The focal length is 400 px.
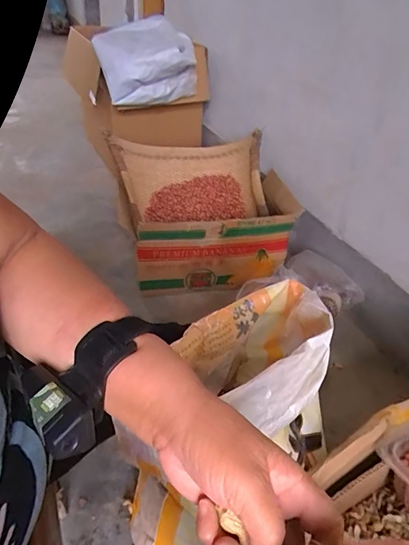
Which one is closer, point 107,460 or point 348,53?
point 107,460

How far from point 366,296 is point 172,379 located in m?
0.900

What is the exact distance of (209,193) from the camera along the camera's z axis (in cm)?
131.0

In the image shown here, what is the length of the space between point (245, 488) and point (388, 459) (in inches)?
18.33

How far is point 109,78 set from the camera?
148.5cm

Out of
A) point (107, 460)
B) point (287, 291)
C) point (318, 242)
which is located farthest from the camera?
point (318, 242)

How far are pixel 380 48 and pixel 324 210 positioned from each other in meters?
0.432

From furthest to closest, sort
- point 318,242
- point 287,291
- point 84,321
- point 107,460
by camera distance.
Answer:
point 318,242 → point 107,460 → point 287,291 → point 84,321

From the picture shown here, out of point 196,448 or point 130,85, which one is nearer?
point 196,448

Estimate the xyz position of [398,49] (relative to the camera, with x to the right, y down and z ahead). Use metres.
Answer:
(0.418, -0.481, 0.859)

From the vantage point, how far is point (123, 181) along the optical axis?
1194mm

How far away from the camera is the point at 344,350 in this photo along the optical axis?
105.3 centimetres

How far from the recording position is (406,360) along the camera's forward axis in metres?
0.975

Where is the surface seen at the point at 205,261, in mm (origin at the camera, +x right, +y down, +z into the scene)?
(4, -32, 1140)

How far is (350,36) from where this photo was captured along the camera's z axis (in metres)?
1.029

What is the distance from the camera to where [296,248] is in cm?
133.1

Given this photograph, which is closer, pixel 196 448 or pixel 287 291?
pixel 196 448

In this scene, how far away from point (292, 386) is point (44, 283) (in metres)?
0.303

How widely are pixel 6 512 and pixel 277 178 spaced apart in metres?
1.223

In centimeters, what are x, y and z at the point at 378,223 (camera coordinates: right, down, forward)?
(43.8, -12.4, 100.4)

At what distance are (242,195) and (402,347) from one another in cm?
65.0

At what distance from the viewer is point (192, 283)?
1198mm

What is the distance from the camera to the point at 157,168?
4.423 feet
